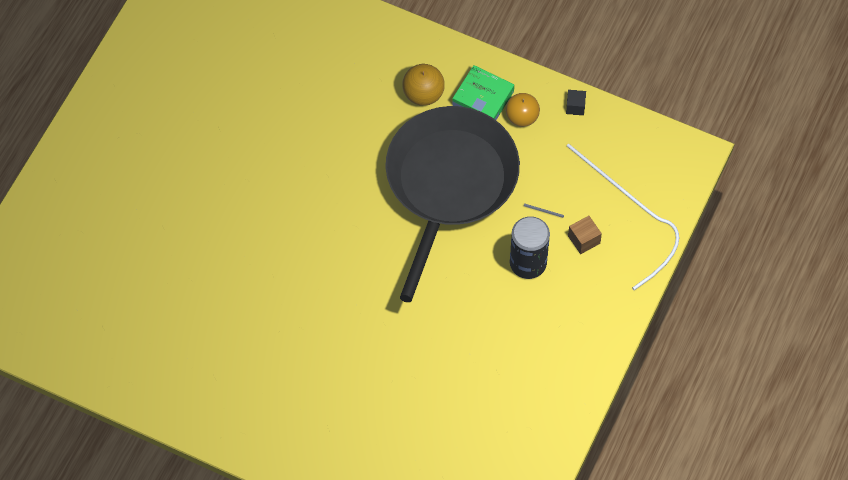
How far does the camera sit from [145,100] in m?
4.435

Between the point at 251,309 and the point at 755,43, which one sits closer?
the point at 251,309

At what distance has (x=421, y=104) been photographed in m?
4.398

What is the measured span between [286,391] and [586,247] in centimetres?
58.9

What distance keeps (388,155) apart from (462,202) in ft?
0.514

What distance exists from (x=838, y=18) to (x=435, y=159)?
1281 millimetres

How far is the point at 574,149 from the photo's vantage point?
4382 mm

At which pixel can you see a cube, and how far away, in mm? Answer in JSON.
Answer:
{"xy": [576, 102], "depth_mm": 4394}

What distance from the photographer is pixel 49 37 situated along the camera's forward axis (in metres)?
5.229

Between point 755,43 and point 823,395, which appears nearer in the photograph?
point 823,395

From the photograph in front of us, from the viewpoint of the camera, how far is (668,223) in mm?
4318

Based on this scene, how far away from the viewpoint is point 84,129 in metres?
4.408

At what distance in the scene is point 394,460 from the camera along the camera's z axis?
4.124 meters

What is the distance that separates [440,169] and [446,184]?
0.032 meters

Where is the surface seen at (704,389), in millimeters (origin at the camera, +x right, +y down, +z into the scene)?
(563, 300, 4865)

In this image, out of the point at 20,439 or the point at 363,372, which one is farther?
the point at 20,439

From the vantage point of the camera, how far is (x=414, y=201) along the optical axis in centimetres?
433.8

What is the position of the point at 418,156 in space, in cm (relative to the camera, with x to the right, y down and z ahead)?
(-1.0, -15.1, 437.9)
